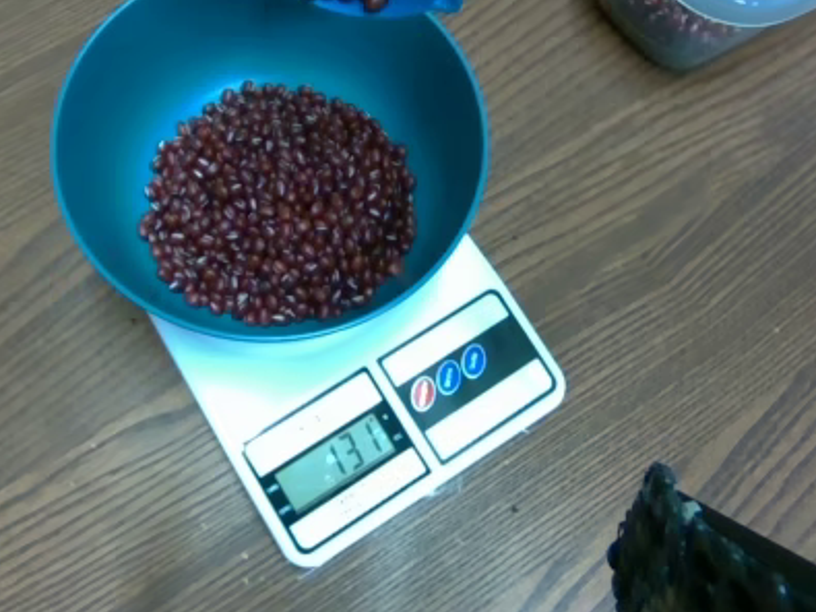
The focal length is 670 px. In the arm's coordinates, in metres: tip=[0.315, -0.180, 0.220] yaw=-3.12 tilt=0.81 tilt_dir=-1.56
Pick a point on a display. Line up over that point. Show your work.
Display: pixel (343, 455)
Where the gripper would land: (307, 523)
Gap right in the image ≈ 0.017 m
Gap up in the image ≈ 0.029 m
Image right, in the arm's axes = (cos(yaw), sin(yaw)) = (cos(-3.12), sin(-3.12)) = (-1.000, -0.022)
Image up, in the arm's axes = (-sin(yaw), cos(yaw)) = (0.022, -1.000)
Move = gap right × image right + gap up × image up = 0.017 × (-1.000, -0.022) + 0.029 × (0.022, -1.000) = (-0.016, -0.029) m
Target = tip + move = (0.315, -0.180) + (-0.016, -0.029) = (0.299, -0.209) m
Distance to move = √((-0.016)² + (-0.029)²) = 0.033 m
Lined up already (within 0.02 m)? 0.033 ≥ 0.02, so no
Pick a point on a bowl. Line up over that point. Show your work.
Bowl: pixel (211, 32)
Where the gripper would land: (307, 523)
Gap right in the image ≈ -0.047 m
Gap up in the image ≈ 0.212 m
Image right, in the arm's axes = (cos(yaw), sin(yaw)) = (cos(-3.12), sin(-3.12)) = (-1.000, -0.022)
Image up, in the arm's axes = (-sin(yaw), cos(yaw)) = (0.022, -1.000)
Move = gap right × image right + gap up × image up = -0.047 × (-1.000, -0.022) + 0.212 × (0.022, -1.000) = (0.052, -0.211) m
Target = tip + move = (0.315, -0.180) + (0.052, -0.211) = (0.367, -0.391) m
Distance to move = √(0.052² + (-0.211)²) = 0.217 m
Lined up already (within 0.02 m)? 0.217 ≥ 0.02, so no
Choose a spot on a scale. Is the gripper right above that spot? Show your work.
Scale: pixel (358, 412)
Where the gripper would land: (307, 523)
Gap right in the image ≈ 0.023 m
Gap up in the image ≈ 0.049 m
Image right, in the arm's axes = (cos(yaw), sin(yaw)) = (cos(-3.12), sin(-3.12)) = (-1.000, -0.022)
Image up, in the arm's axes = (-sin(yaw), cos(yaw)) = (0.022, -1.000)
Move = gap right × image right + gap up × image up = 0.023 × (-1.000, -0.022) + 0.049 × (0.022, -1.000) = (-0.022, -0.050) m
Target = tip + move = (0.315, -0.180) + (-0.022, -0.050) = (0.293, -0.230) m
Distance to move = √((-0.022)² + (-0.050)²) = 0.055 m
Lined up (within 0.02 m)? 0.055 ≥ 0.02, so no
